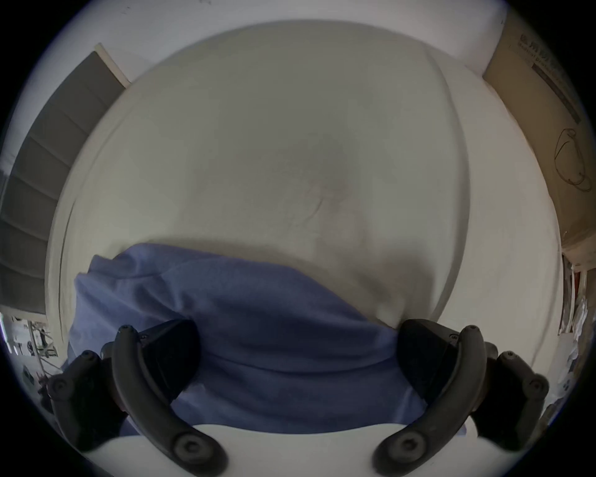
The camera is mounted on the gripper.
camera-to-spot at pixel (400,138) distance (centimeters)	9.8
the spot at pixel (285,146) z-depth (centimeters)	10.7
estimated 3D distance, the spot at pixel (396,139) to the spot at pixel (285,146) (centimeters)	7.8
the spot at pixel (370,142) z distance from camera (centimeters)	10.0
sensor-to-spot at pixel (396,139) distance (centimeters)	9.8
the spot at pixel (400,138) to the spot at pixel (283,86) dist (centimeters)	10.7
